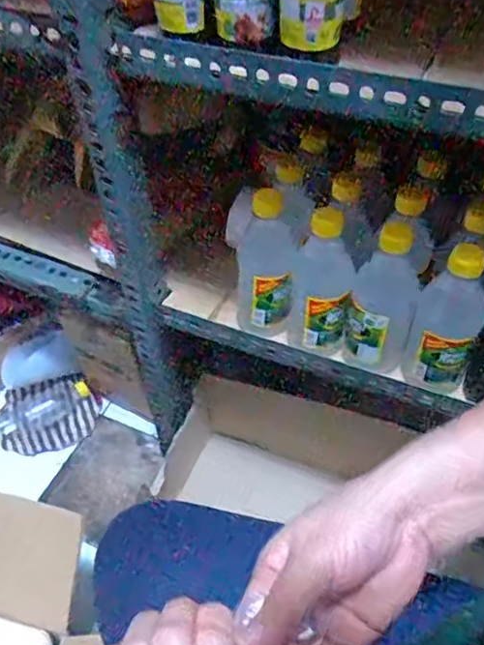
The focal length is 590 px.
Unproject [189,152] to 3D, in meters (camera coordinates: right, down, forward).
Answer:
(-0.048, -0.154, 0.529)

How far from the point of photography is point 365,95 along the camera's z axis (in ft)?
1.303

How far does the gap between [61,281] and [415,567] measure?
1.929ft

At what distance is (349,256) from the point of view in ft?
1.834

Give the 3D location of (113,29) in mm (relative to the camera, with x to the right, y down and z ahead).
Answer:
(-98, -223, 444)

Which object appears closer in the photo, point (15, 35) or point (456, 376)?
point (15, 35)

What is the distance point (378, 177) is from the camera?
18.54 inches

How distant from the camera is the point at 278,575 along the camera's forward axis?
303 mm

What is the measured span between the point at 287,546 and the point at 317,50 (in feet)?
1.058

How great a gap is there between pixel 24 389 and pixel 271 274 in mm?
631

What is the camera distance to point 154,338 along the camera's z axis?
0.741 meters

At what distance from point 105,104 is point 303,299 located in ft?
0.887

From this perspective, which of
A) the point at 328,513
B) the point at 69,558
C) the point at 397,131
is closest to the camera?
the point at 328,513

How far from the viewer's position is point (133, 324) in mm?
737

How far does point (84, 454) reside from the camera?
40.51 inches

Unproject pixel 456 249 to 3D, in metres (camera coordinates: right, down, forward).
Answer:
(0.181, -0.062, 0.498)

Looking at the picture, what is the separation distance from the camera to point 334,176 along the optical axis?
1.605 ft

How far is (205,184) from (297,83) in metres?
0.166

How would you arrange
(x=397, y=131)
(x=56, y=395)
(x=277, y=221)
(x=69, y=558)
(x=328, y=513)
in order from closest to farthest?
(x=328, y=513) < (x=397, y=131) < (x=277, y=221) < (x=69, y=558) < (x=56, y=395)

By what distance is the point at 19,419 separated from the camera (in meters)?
1.019

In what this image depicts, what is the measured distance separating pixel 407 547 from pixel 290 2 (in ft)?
1.138

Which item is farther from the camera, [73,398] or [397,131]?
[73,398]

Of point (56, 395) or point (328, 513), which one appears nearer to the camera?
point (328, 513)
